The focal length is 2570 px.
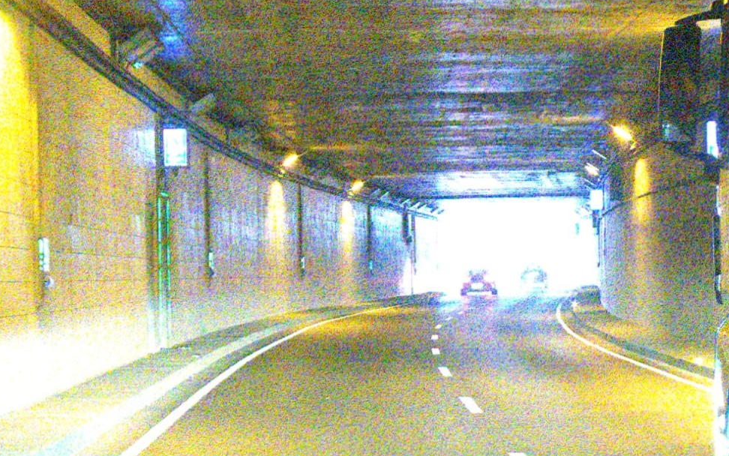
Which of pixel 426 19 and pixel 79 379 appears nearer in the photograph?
pixel 79 379

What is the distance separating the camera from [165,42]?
33335 millimetres

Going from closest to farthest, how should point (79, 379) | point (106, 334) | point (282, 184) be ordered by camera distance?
point (79, 379) → point (106, 334) → point (282, 184)

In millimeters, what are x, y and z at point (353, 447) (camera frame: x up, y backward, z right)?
(-1786, -21005, -92)

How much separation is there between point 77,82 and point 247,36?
859cm

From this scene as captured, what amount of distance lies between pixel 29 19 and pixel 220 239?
2465 centimetres

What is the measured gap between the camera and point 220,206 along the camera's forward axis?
47330 mm

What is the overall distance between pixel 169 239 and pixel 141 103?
4.37 m

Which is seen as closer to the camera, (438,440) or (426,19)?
(438,440)

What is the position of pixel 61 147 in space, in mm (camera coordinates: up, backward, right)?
(773, -24800, -2923)

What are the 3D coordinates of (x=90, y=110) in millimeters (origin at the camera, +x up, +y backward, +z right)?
(1246, -27610, -2938)

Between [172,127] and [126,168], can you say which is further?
[172,127]

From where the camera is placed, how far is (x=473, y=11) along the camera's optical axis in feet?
104

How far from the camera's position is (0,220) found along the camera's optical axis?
813 inches

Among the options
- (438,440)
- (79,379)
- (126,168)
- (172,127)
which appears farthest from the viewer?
(172,127)

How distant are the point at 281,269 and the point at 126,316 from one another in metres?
32.2

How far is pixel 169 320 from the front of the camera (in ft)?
122

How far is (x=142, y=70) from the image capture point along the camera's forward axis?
3268cm

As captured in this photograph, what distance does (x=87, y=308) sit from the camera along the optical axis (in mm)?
26859

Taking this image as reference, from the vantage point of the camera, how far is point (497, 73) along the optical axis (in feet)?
140

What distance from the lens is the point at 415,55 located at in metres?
38.6

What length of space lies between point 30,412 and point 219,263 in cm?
2476

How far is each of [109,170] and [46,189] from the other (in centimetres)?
587
